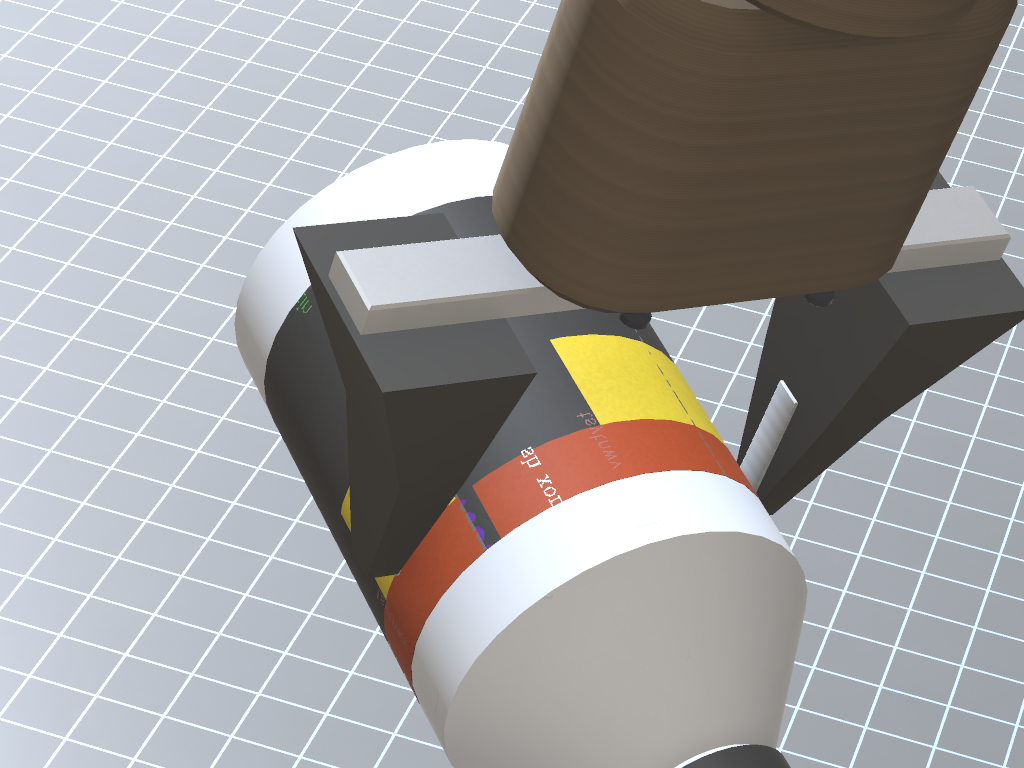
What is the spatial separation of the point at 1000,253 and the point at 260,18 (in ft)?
2.469

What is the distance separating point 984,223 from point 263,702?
1.387 feet

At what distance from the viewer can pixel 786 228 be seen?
0.485 m

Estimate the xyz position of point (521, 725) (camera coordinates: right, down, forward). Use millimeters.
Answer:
(2, 55, 521)

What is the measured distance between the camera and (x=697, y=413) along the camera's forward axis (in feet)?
1.803

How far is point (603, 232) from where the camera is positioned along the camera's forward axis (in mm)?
474

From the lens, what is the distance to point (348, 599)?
95.5 centimetres

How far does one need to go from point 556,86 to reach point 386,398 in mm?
52

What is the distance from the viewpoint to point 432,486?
19.98 inches

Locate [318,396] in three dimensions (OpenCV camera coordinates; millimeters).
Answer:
(-34, 2, 558)

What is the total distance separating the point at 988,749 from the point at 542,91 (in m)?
0.496

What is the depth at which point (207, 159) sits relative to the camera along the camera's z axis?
116.1 centimetres

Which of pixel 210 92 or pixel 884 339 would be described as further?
pixel 210 92

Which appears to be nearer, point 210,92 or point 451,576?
point 451,576

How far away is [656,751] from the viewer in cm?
51.5

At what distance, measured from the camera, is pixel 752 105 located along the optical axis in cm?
46.0

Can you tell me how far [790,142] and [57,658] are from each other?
1.614ft

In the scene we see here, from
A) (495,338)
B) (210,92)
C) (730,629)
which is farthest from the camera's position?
(210,92)

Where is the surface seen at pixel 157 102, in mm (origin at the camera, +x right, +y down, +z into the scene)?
(-131, -104, 1192)

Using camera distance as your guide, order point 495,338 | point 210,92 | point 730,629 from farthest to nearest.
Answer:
point 210,92, point 730,629, point 495,338

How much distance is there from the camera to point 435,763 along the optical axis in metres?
0.898

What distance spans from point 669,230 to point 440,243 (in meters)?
0.038
